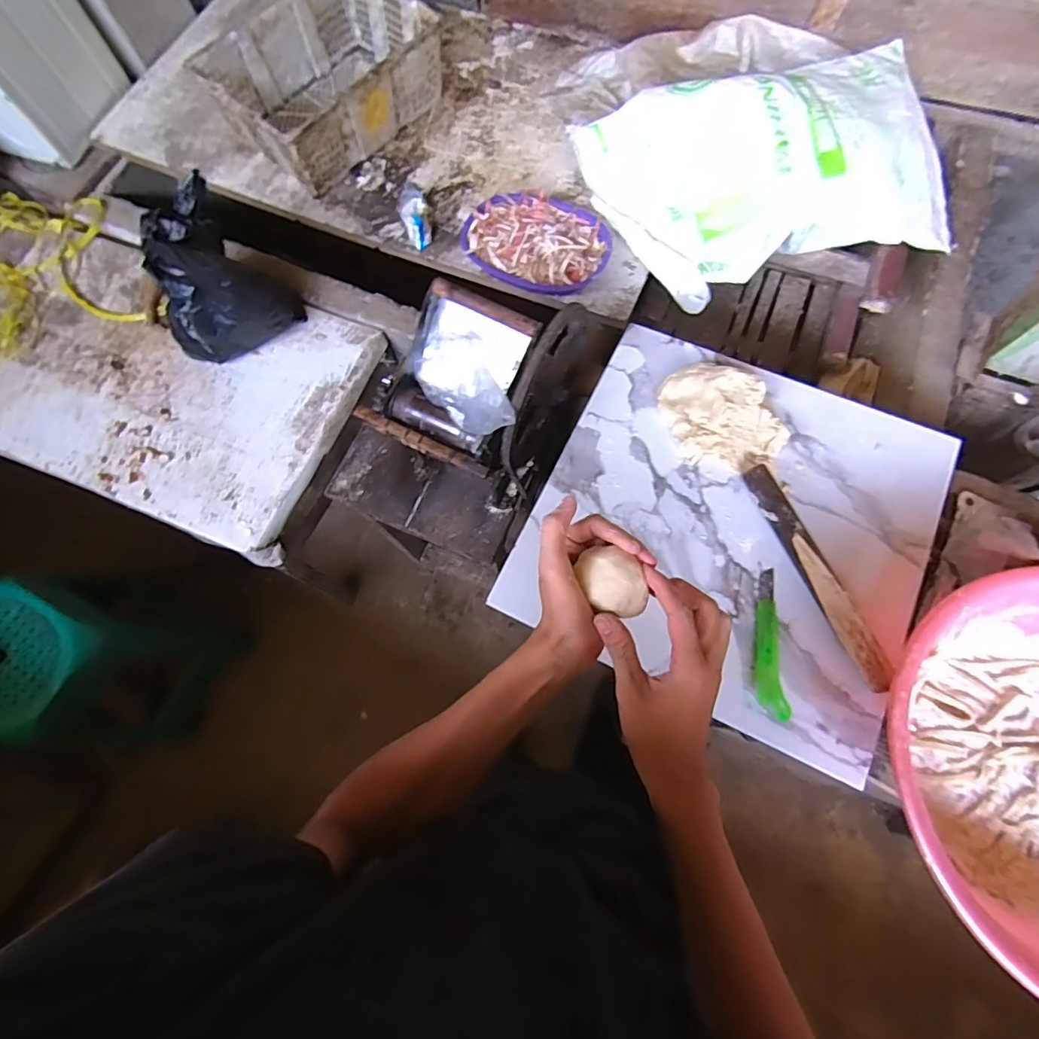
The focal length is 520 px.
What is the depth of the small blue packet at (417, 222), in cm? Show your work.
Edges: (406, 187), (426, 248)
Actual size across the view ≈ 14.2 cm
Size in pixels = √((426 - 406)² + (248 - 187)²) = 64 px
Distance = focal length × actual size / size in pixels = 520 × 14.2 / 64 = 115.4 cm
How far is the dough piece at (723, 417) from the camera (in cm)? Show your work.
Edges: (693, 364), (747, 470)
Actual size across the view ≈ 17.0 cm
Size in pixels = √((747 - 693)² + (470 - 364)²) = 119 px
Distance = focal length × actual size / size in pixels = 520 × 17.0 / 119 = 74.3 cm
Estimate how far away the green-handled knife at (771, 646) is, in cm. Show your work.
Edges: (761, 572), (781, 722)
Actual size across the view ≈ 19.1 cm
Size in pixels = √((781 - 761)² + (722 - 572)²) = 151 px
Distance = focal length × actual size / size in pixels = 520 × 19.1 / 151 = 65.8 cm
